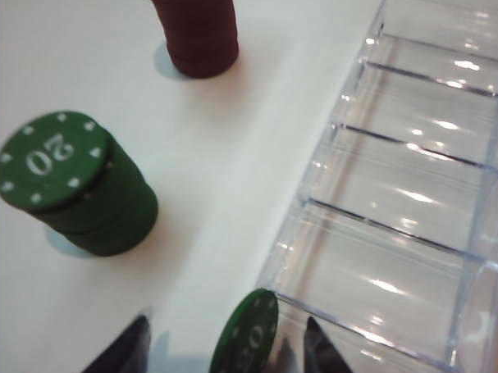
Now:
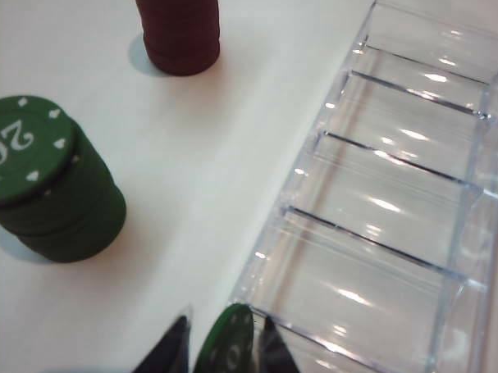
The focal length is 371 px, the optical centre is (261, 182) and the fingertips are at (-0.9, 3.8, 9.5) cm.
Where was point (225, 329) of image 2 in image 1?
[249, 311]
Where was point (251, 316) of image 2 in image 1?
[276, 302]
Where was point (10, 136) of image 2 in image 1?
[52, 148]
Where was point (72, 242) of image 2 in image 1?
[111, 238]
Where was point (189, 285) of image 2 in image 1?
[217, 274]
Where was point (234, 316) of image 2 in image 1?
[257, 300]
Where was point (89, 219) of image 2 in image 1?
[125, 217]
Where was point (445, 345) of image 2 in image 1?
[466, 324]
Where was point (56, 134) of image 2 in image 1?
[91, 144]
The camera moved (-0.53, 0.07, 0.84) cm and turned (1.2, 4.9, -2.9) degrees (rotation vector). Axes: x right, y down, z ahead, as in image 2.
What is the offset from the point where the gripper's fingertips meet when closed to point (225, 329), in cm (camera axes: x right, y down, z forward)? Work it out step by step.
Match in image 1: (249, 311)
Lens distortion: small
Corrected for the turn = (249, 311) rotated by (-1.2, -4.9, 2.9) degrees = (210, 319)
Shift in x = 210 - 225 = -15 px
Pixels from centre = 210 - 261 = -51 px
Depth = (focal length * move right - pixels from centre * move ahead) / shift = (371 * (-0.53) - (-51) * 0.84) / (-15) = (-196.63 - (-42.84)) / (-15) = -153.79 / (-15) = 10.3 cm
Right of the camera = (x - centre x) * depth / focal length = (225 - 261) * 10.3 / 371 = -1.0 cm
Down from the camera = (y - centre y) * depth / focal length = (329 - 182) * 10.3 / 371 = 4.1 cm
Offset = (right, down, depth) - fingertips = (-1.0, 4.1, 10.3) - (-0.9, 3.8, 9.5) = (-0.1, 0.3, 0.8) cm
Between the fingers? maybe
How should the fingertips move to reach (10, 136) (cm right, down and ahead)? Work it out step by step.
Match in image 1: (52, 148)
Lens distortion: small
Corrected for the turn = (52, 148) rotated by (-1.2, -4.9, 2.9) degrees = (10, 142)
Shift in y = 142 - 136 = 6 px, too small to triangulate
Estimated depth ≈ 11.2 cm
Right of the camera = (x - centre x) * depth / focal length = (10 - 261) * 11.2 / 371 = -7.6 cm
Down from the camera = (y - centre y) * depth / focal length = (136 - 182) * 11.2 / 371 = -1.4 cm
Offset = (right, down, depth) - fingertips = (-7.6, -1.4, 11.2) - (-0.9, 3.8, 9.5) = (-6.7, -5.2, 1.7) cm
Between the fingers? no
